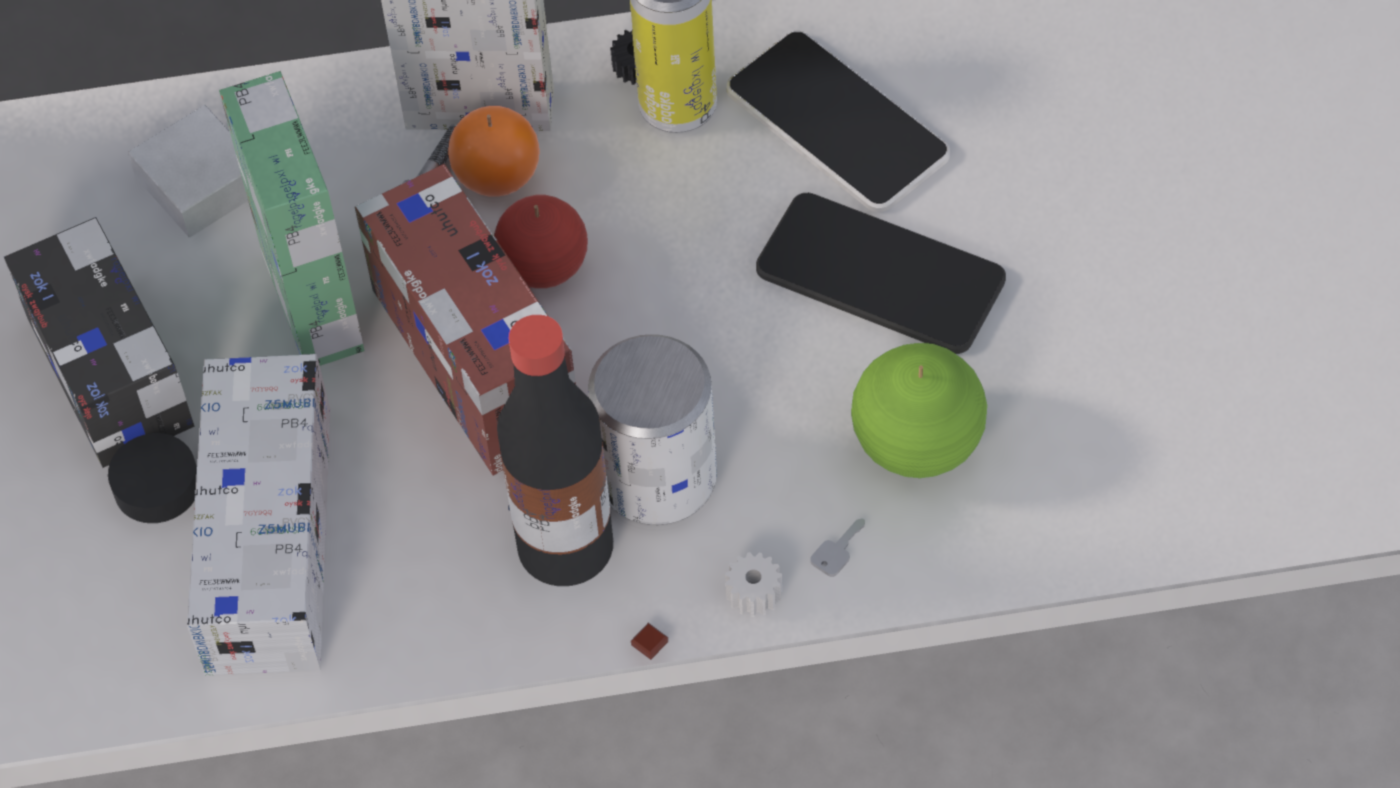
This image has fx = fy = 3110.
Say the depth of the key located at x=835, y=551. Roughly is fine. 6ft
Which one is less deep in the scene, the spot at pixel x=215, y=456 or the spot at pixel x=622, y=6? the spot at pixel x=215, y=456
What's the straight distance from the phone located at x=838, y=121 over to the can located at x=655, y=428? Roughly is fine. 1ft
What's the depth of the phone located at x=838, y=121 in this frame? Roughly is fine. 7ft
